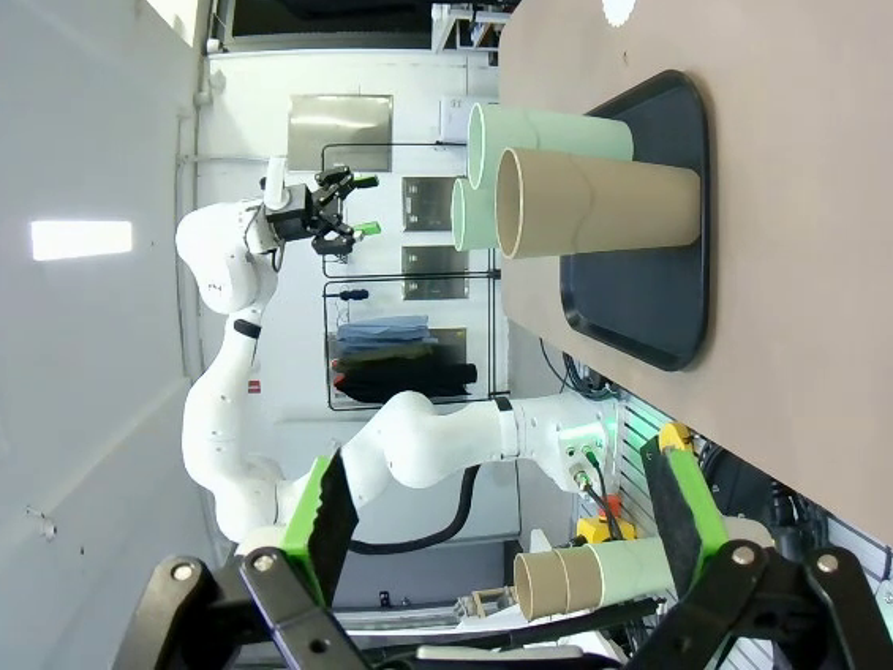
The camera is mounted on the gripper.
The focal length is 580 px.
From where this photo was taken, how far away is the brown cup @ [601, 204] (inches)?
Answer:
16.2 inches
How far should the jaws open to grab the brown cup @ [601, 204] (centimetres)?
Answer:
7.1 centimetres
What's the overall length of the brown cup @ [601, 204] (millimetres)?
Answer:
169 millimetres
